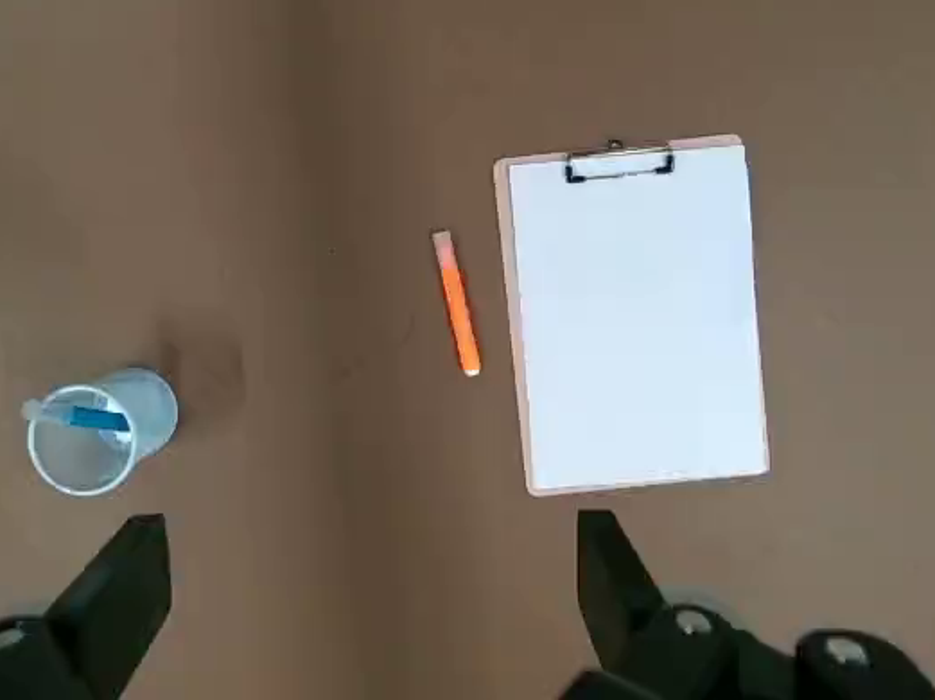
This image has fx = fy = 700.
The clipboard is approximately 0.222 metres in width.
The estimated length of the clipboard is 0.314 metres.
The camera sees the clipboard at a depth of 0.626 metres.
